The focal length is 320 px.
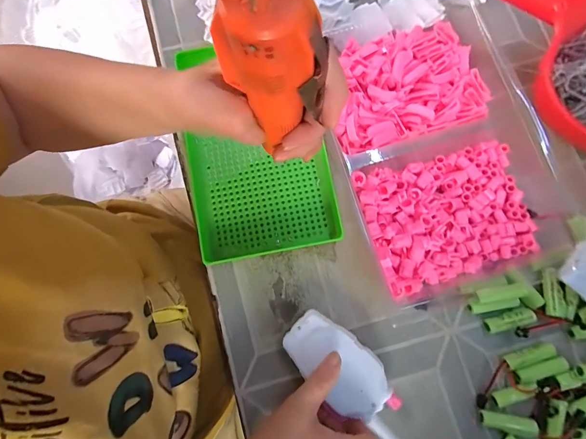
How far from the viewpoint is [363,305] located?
0.356 meters

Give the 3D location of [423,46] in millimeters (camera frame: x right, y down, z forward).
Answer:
(154, -204, 366)

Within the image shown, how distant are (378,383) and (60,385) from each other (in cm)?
25.4

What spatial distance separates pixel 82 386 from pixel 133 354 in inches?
1.58

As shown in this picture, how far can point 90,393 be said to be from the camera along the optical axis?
8.20 inches

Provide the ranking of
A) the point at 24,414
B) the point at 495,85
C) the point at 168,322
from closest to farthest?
the point at 24,414
the point at 168,322
the point at 495,85

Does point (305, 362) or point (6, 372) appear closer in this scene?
point (6, 372)

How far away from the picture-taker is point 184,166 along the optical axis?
370 millimetres

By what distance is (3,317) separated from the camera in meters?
0.176

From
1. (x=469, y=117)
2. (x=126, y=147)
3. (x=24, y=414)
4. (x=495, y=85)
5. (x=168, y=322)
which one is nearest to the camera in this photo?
(x=24, y=414)

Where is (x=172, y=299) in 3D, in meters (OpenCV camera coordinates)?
(-0.118, 0.077, 0.316)

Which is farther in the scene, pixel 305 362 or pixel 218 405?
pixel 218 405

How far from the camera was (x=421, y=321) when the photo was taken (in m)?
0.353

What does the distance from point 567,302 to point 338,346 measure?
0.249m

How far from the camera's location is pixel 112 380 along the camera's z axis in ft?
0.733

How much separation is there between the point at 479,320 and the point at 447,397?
0.087 m

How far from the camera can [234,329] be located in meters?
0.351

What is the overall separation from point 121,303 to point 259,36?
219 mm

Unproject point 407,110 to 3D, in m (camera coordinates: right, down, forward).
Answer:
(0.128, -0.122, 0.349)

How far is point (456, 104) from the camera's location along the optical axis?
335 millimetres

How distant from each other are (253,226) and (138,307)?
14.1 centimetres

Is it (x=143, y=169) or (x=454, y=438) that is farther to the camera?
(x=143, y=169)

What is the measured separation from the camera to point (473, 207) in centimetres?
35.0
